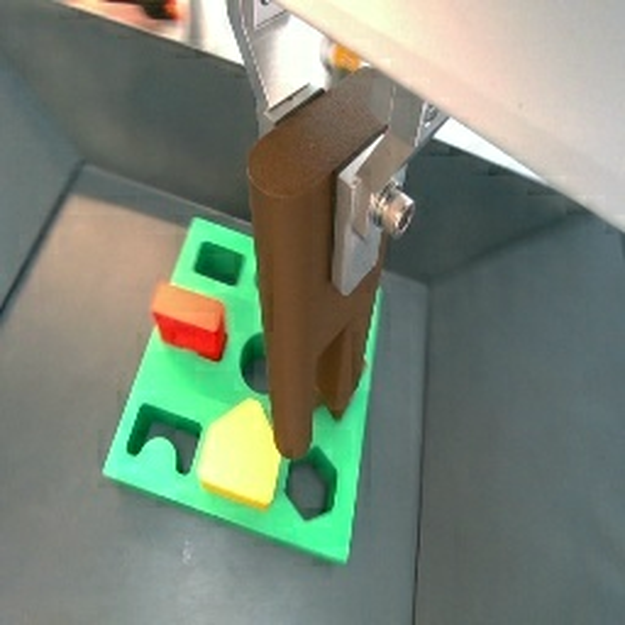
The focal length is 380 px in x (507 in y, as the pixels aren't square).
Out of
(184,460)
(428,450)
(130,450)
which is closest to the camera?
(130,450)

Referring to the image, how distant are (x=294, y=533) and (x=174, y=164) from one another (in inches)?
14.30

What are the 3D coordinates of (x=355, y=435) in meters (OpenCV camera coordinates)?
(0.051, 0.094, 0.386)

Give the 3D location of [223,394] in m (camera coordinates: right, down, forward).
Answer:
(-0.082, 0.061, 0.380)

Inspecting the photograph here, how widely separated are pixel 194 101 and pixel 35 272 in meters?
0.242

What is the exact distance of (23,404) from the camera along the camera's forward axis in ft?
1.294

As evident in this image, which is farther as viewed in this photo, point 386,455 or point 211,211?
point 211,211

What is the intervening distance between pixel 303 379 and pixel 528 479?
290 mm

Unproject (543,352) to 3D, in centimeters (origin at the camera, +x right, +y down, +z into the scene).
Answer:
(24.6, 3.1, 39.0)

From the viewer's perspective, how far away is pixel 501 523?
1.168 ft

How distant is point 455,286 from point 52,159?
532 millimetres

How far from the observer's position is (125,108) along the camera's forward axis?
1.491ft

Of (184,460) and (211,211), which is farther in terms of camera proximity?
(211,211)

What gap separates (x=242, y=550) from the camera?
37.9 centimetres

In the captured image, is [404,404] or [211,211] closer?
[404,404]

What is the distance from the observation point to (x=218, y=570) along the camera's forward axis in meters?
0.369

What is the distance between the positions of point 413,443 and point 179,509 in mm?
264

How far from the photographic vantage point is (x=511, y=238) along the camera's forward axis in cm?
46.0

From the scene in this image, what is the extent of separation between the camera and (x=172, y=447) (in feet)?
1.162

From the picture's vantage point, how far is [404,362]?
0.480m

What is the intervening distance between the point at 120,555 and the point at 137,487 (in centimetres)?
6.5

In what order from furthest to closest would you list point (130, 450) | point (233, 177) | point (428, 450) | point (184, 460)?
point (233, 177) > point (428, 450) > point (184, 460) > point (130, 450)

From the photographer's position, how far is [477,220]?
0.455 metres
